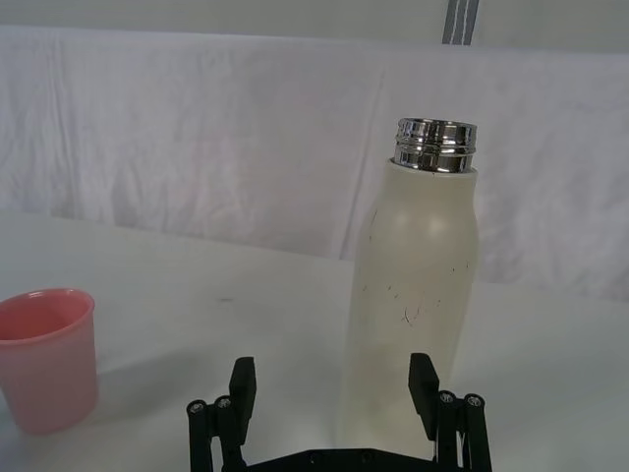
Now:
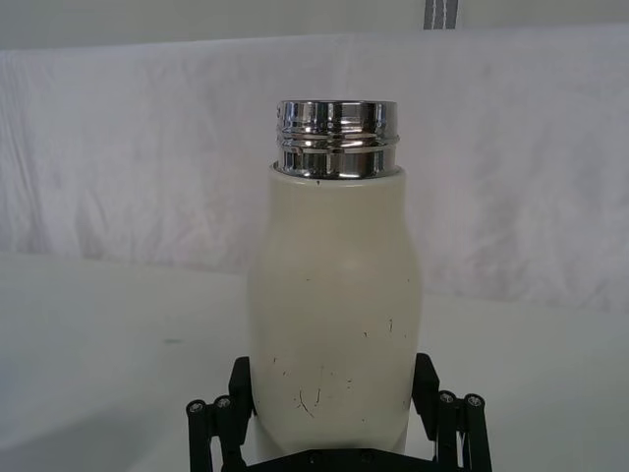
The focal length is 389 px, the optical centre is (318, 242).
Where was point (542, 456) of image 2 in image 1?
[533, 395]
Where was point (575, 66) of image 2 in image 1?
[577, 86]
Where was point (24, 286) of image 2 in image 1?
[75, 247]
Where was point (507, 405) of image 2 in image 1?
[506, 360]
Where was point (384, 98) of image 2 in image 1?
[411, 101]
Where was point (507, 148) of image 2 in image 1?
[514, 153]
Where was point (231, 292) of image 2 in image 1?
[265, 263]
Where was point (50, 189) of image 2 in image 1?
[90, 160]
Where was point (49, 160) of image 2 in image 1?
[92, 133]
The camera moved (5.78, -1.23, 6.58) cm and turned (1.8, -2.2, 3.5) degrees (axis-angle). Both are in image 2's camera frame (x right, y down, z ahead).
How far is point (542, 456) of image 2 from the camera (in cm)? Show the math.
In image 1: (533, 395)
Lens distortion: small
Without the rotation = (533, 395) rotated by (-1.8, 2.2, -3.5) degrees = (566, 399)
Parallax in y = 399 − 456 = -57 px
Pixels from centre = 399 − 242 = 157 px
Depth = (focal length × move down − pixels from centre × move ahead) / parallax = (389 × (-1.23) − 157 × 6.58) / (-57) = (-478.47 − 1033.06) / (-57) = -1511.53 / (-57) = 26.5 cm
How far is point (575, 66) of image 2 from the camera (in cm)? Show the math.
In image 1: (577, 86)
Lens distortion: small
Without the rotation = (577, 86) rotated by (-1.8, 2.2, -3.5) degrees = (586, 80)
Parallax in y = 80 − 66 = 14 px
Pixels from centre = 80 − 242 = -162 px
Depth = (focal length × move down − pixels from centre × move ahead) / parallax = (389 × (-1.23) − (-162) × 6.58) / 14 = (-478.47 − (-1065.96)) / 14 = 587.49 / 14 = 42.0 cm
